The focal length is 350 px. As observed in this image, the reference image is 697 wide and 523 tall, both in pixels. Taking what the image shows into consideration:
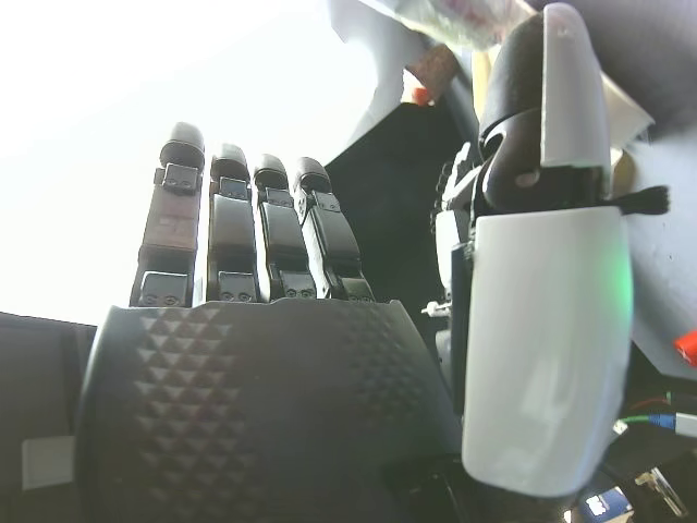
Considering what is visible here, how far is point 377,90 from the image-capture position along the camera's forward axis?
26.53 inches
